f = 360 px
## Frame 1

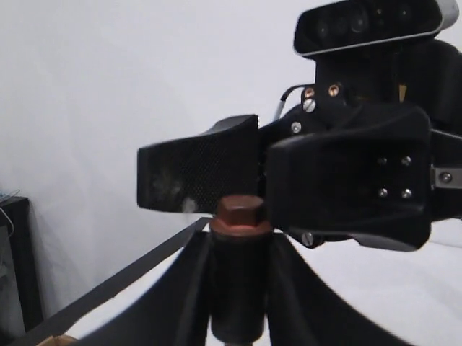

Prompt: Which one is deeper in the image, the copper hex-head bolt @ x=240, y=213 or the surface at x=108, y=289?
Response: surface at x=108, y=289

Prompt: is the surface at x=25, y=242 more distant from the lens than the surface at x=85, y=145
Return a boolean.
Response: true

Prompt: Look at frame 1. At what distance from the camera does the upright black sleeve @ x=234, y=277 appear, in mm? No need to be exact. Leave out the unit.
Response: 101

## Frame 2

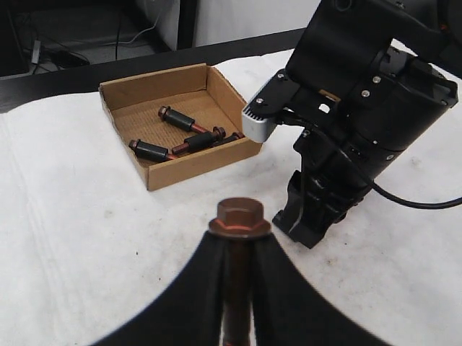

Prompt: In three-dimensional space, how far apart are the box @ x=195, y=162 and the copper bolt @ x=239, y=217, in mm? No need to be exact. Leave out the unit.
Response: 287

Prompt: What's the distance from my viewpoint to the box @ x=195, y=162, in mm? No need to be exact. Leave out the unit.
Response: 395

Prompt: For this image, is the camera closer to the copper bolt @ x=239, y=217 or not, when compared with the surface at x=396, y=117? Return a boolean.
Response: true

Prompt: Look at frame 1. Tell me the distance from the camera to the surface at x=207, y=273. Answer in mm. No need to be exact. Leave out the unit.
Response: 99

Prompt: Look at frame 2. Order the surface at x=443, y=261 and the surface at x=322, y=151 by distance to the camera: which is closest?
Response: surface at x=322, y=151

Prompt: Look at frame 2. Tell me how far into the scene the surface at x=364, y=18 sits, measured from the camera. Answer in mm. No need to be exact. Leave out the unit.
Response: 216

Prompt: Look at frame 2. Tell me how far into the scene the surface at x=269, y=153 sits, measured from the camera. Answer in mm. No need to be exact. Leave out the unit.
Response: 462

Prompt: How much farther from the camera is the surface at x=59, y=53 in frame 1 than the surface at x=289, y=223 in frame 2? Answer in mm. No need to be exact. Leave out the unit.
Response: 704

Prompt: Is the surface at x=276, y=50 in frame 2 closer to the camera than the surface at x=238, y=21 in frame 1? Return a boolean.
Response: true

